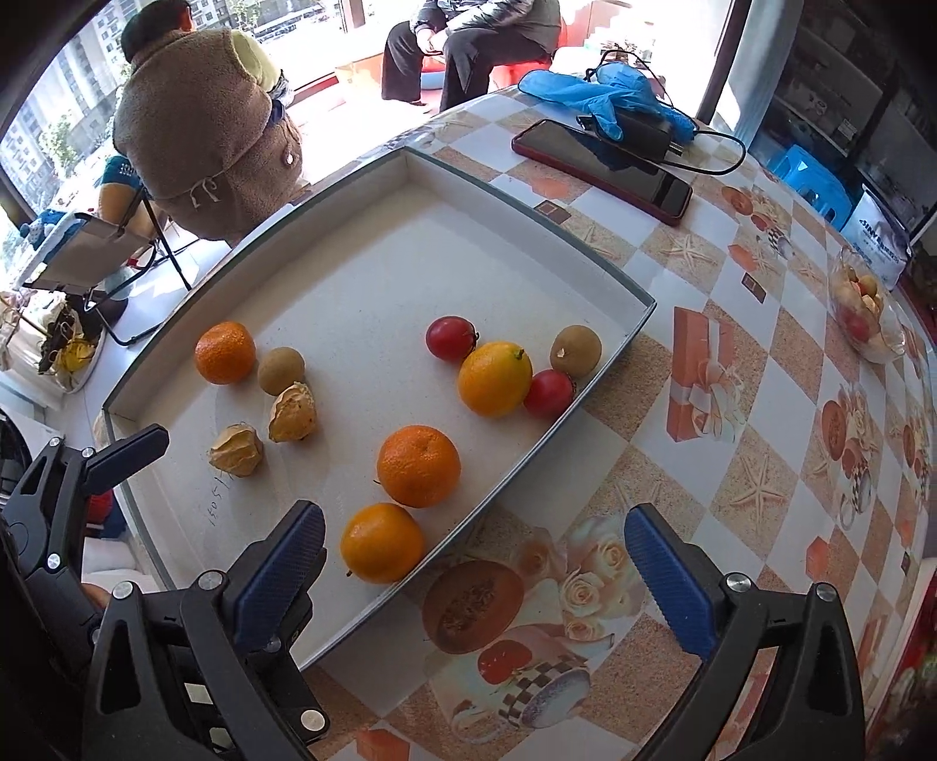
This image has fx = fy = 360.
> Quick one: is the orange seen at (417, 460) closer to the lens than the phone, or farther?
closer
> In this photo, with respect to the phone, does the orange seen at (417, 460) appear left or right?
left
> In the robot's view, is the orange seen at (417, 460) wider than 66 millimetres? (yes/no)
No.
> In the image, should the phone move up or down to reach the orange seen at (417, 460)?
down
